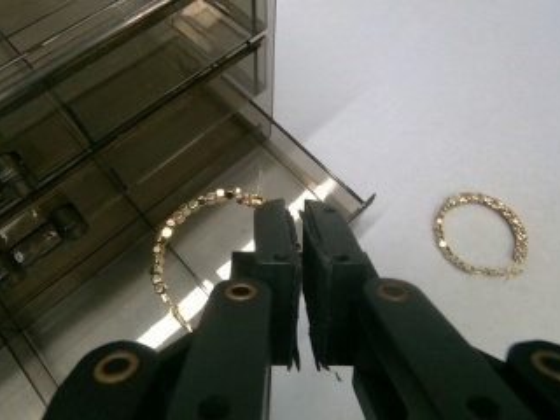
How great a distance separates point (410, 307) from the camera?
0.069 metres

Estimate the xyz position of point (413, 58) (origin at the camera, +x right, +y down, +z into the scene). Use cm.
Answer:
(8.3, -9.5, 24.2)

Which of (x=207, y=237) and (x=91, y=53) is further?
(x=207, y=237)

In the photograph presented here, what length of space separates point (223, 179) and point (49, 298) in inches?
3.85

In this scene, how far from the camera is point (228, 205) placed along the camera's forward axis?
0.193 m

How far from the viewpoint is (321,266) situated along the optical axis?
81mm

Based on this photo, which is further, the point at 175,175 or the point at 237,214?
the point at 237,214

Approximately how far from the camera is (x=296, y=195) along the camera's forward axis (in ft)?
0.647

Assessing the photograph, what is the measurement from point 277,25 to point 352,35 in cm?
4.9

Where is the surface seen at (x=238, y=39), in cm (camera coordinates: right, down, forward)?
(-1.6, -6.4, 14.2)

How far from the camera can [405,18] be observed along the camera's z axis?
0.257 meters

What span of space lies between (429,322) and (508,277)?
5.80 inches

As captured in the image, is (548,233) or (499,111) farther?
(499,111)

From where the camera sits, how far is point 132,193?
0.154 metres

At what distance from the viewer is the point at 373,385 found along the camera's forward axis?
0.071 m

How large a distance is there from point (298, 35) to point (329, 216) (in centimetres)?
18.6

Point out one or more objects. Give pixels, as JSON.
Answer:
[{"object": "gold chain", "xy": [174, 240]}]

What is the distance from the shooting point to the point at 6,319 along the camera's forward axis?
148mm
